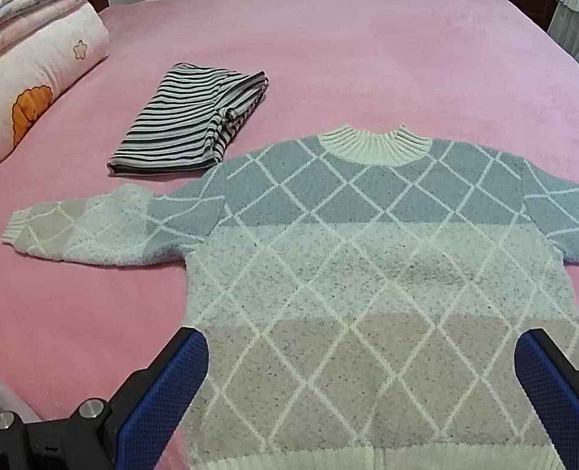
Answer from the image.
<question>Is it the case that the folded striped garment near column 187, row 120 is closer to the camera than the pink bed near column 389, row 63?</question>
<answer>Yep</answer>
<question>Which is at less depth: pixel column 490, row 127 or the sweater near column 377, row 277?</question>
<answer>The sweater near column 377, row 277, by the look of it.</answer>
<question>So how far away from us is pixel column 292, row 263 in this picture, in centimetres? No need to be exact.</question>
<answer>Maybe 40 centimetres.</answer>
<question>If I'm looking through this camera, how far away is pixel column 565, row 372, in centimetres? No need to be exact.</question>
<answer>Pixel column 565, row 372 sits about 7 centimetres away.</answer>
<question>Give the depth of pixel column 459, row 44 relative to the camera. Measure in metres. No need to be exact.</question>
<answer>Somewhere near 0.78 metres.</answer>
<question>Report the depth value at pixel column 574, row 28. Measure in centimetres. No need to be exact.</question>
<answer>I'd say 119 centimetres.</answer>
